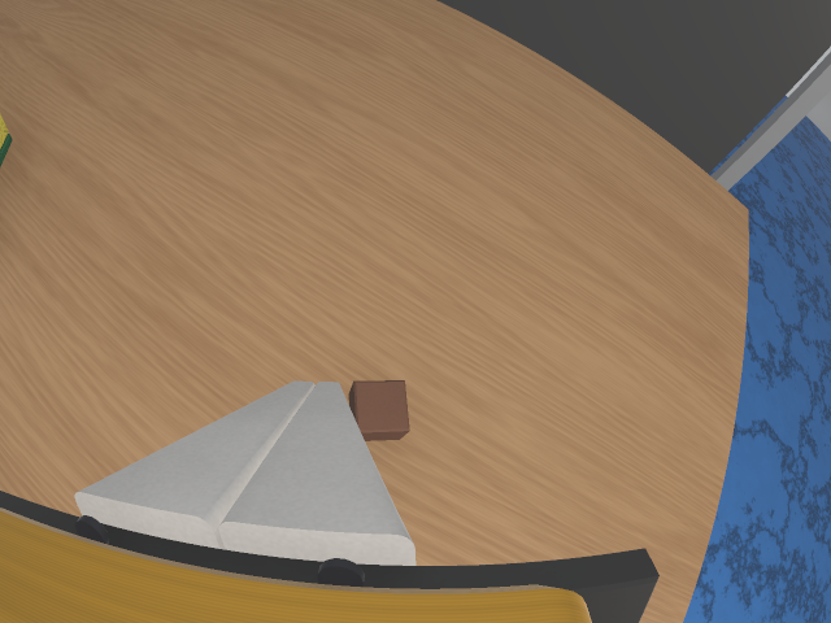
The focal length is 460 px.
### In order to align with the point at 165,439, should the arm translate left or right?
Left.

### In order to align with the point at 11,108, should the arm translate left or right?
Left.

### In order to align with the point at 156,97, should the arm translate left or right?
Left.

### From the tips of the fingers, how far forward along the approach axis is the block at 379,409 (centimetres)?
Approximately 4.9 centimetres.

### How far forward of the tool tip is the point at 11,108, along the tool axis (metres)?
0.117 metres.

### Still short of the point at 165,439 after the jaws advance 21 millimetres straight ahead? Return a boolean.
true

